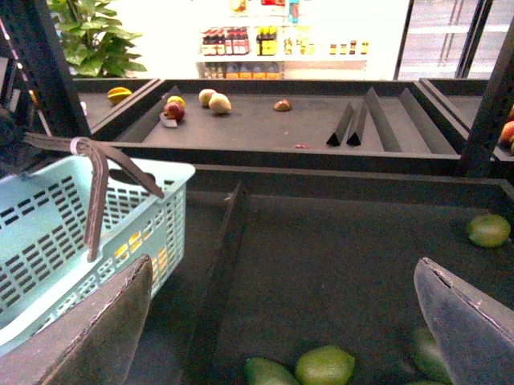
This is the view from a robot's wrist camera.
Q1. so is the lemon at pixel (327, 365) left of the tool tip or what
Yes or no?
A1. No

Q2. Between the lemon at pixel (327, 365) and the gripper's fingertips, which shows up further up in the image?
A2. The gripper's fingertips

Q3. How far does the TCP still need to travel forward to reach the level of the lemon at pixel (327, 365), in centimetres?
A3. 17.7

